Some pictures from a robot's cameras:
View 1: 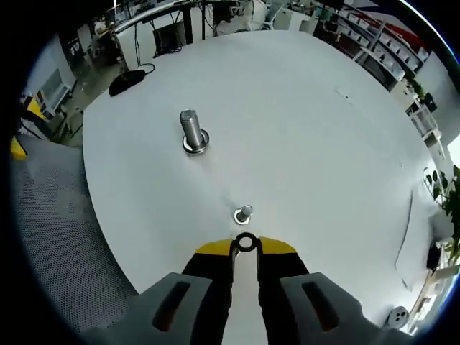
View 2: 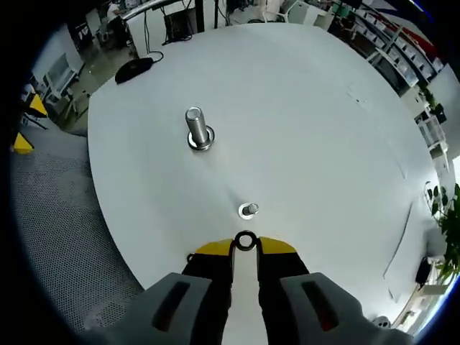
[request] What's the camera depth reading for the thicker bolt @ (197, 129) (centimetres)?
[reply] around 15.9 cm
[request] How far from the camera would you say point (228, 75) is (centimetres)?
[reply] around 25.0 cm
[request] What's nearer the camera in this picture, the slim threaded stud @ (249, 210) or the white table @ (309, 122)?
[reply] the slim threaded stud
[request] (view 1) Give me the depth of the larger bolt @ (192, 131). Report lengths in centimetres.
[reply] around 15.9 cm
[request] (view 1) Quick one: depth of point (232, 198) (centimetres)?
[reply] around 17.9 cm
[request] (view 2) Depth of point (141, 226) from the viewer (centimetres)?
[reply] around 16.2 cm
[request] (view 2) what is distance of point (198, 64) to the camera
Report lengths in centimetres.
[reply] around 26.0 cm
